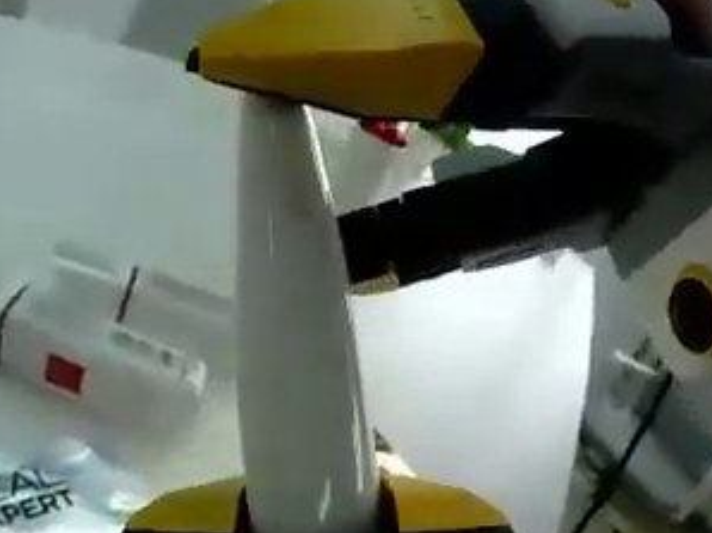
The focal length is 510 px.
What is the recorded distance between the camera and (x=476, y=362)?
0.415 meters

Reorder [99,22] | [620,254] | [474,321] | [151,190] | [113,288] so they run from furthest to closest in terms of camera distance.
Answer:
[99,22]
[474,321]
[151,190]
[113,288]
[620,254]

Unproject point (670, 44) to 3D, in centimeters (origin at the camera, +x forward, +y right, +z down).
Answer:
(8.7, 7.0, -4.7)

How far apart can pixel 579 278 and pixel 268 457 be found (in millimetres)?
1376

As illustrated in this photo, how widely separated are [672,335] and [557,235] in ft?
0.175

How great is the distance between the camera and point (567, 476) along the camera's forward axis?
315 mm

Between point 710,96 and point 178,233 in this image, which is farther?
point 178,233

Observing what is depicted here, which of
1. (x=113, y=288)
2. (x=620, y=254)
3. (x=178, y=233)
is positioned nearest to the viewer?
(x=620, y=254)

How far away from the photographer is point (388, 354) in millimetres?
347

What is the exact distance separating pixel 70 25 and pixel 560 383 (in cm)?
282.4

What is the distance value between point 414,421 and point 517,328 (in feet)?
1.039

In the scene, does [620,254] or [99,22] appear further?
[99,22]

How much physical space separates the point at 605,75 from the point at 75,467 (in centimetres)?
18.9

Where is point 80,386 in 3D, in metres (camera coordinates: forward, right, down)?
(0.165, -0.101, 0.046)

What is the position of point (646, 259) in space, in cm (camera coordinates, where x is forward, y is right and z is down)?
(14.7, 9.6, -0.2)

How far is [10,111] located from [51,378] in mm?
341

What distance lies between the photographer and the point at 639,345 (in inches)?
84.32

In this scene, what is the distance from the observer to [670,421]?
55.58 inches

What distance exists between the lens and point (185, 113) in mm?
683

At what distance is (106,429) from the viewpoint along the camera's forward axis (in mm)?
168

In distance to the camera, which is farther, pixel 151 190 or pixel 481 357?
pixel 481 357

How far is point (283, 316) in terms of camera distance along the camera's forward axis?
0.327ft

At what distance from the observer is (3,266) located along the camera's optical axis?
207mm
